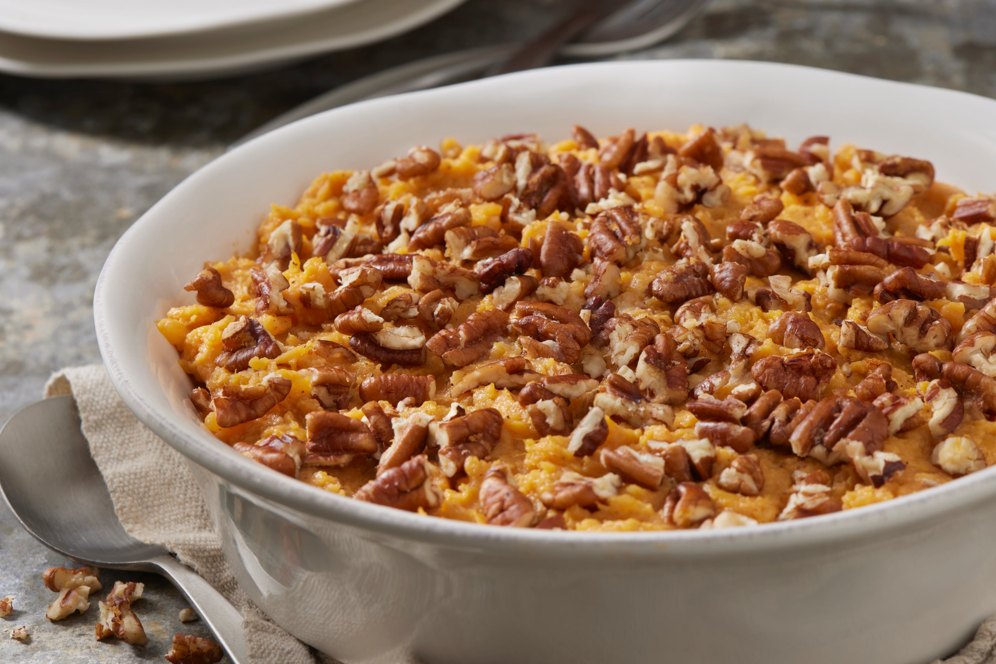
The distance of the toasted nut @ (795, 373) from the point at (87, 403) is about 7.7 inches.
The distance between the lens and the chopped pecan topping @ (498, 375) is 13.6 inches.
The point at (165, 244) appears at a camera distance of 15.1 inches.
For the toasted nut @ (795, 373) versus the point at (87, 403), the deeper object is the point at (87, 403).
The point at (504, 312) is at a depth of 14.5 inches.
Looking through the camera, the point at (899, 297) is about 14.4 inches away.
